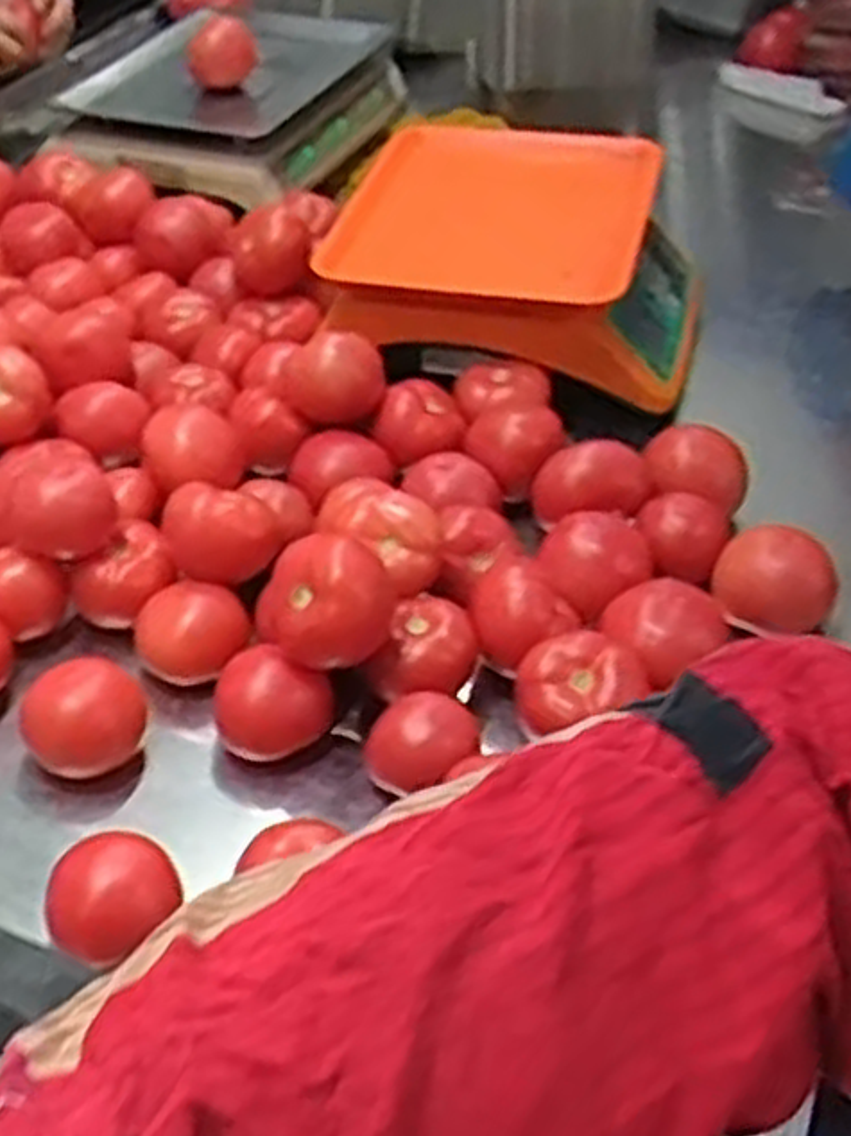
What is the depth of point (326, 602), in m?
0.700
